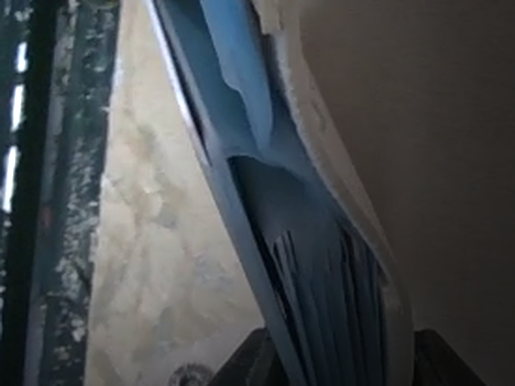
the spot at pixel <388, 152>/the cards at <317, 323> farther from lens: the spot at pixel <388, 152>
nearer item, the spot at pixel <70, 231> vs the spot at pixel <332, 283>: the spot at pixel <332, 283>
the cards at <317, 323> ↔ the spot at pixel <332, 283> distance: 6 mm
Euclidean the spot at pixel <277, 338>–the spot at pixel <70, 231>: 143 mm
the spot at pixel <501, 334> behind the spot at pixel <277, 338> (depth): 46 mm
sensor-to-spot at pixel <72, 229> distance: 245 mm
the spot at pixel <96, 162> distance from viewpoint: 239 mm
